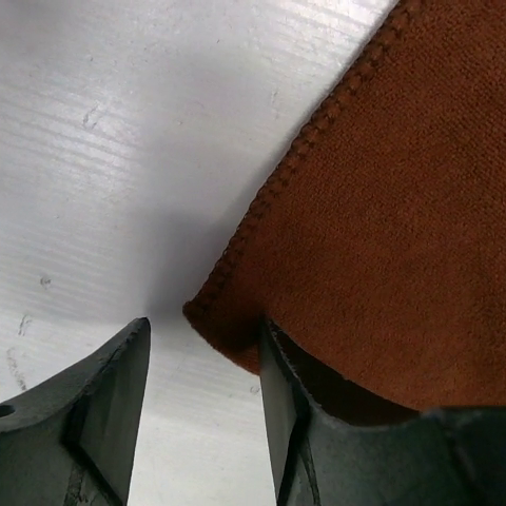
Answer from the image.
How far does the hand have to reach forward to get level with the rust-brown towel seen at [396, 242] in cm?
1.3cm.
need to line the fingers up with the rust-brown towel, which way, left or right?
a) right
b) left
a
